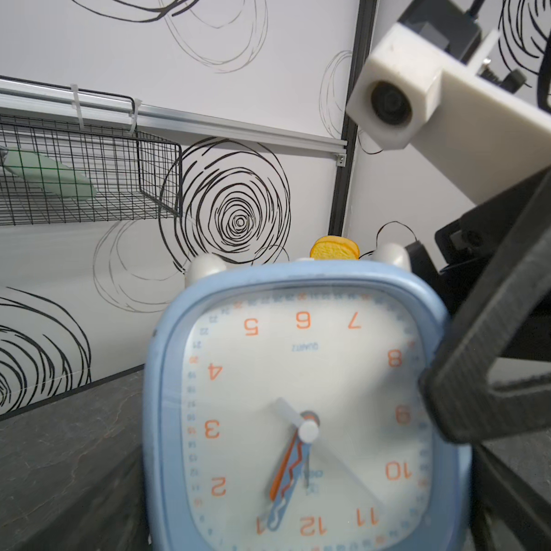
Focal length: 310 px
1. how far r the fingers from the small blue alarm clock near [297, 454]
Something like 1.2 centimetres.
